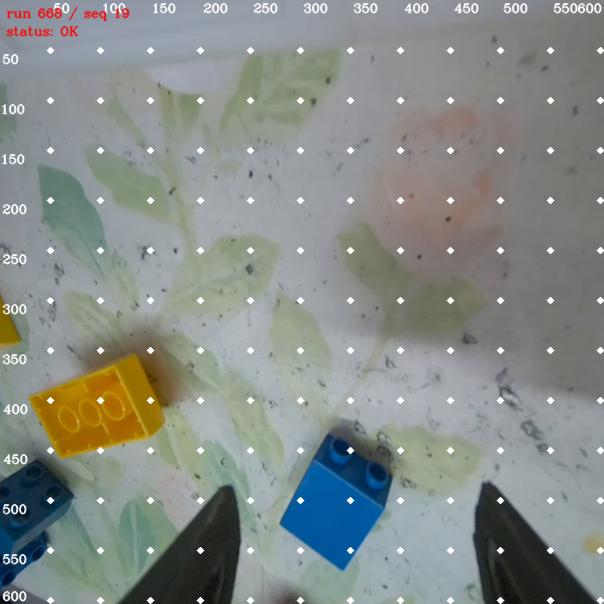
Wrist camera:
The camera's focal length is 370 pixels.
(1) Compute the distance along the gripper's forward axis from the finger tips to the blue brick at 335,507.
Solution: 30 mm
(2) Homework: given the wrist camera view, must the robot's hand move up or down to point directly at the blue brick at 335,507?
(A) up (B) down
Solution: (B)
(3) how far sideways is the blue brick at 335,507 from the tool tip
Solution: left: 7 mm
